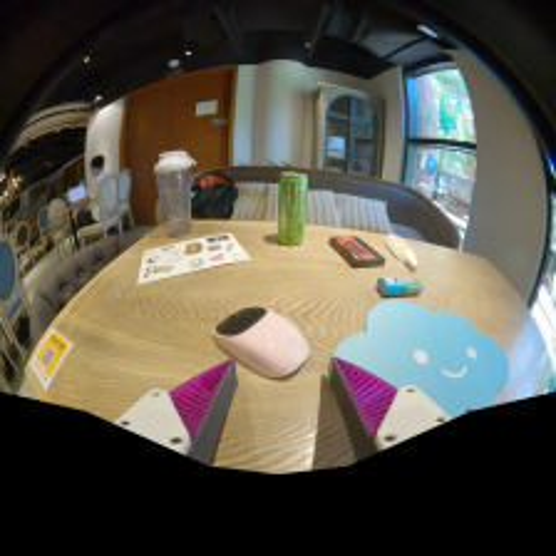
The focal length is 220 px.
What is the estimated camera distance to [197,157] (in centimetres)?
254.2

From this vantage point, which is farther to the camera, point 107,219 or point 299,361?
point 107,219

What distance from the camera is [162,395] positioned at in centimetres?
8.7

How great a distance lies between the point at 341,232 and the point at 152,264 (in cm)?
46.3

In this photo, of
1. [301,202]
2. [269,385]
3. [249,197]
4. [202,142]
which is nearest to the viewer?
[269,385]

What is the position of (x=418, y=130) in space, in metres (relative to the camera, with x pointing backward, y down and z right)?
(-1.484, -1.549, 1.472)

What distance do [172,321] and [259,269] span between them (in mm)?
173

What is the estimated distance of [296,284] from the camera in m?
0.336

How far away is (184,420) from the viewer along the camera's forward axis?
7.2 cm

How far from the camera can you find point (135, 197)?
271.6 centimetres

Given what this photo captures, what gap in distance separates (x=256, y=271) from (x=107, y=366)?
0.276 m

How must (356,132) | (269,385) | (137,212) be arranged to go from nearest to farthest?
1. (269,385)
2. (356,132)
3. (137,212)

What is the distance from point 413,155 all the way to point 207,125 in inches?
102.99

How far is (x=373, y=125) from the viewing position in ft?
6.621

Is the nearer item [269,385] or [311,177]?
[269,385]

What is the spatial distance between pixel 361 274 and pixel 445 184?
6.054ft

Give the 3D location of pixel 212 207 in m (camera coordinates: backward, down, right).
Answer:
(-1.206, -0.418, -0.394)

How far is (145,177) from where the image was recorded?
2.585 m

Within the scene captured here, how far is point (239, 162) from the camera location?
2.537m

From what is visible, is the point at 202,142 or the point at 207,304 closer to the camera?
the point at 207,304

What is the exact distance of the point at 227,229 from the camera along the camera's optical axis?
54.1 cm

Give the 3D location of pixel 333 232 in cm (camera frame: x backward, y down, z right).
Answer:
(-54.8, -11.9, 14.5)

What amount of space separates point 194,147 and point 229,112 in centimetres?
69.0
